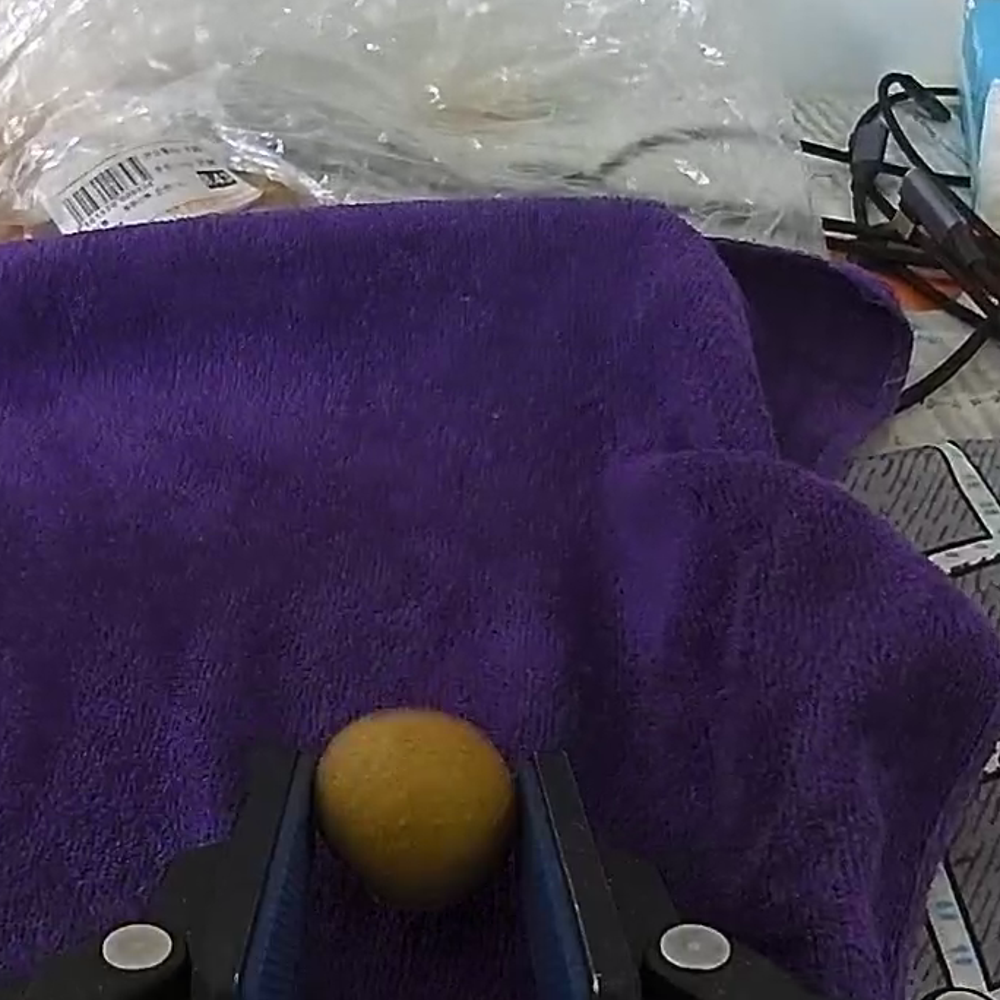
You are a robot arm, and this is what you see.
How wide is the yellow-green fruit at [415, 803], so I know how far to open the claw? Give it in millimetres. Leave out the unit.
26
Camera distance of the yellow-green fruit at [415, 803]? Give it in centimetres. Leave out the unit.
10.8
